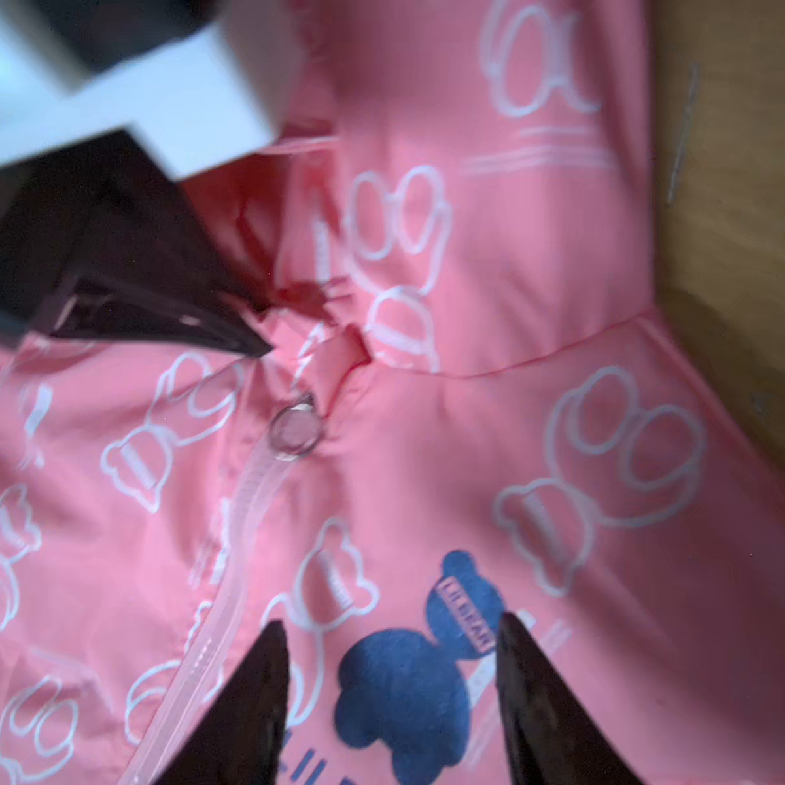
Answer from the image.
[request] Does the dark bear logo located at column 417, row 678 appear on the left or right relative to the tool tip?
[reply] right
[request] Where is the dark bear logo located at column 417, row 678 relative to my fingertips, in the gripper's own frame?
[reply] 1.3 cm right, then 5.8 cm down, then 2.9 cm forward
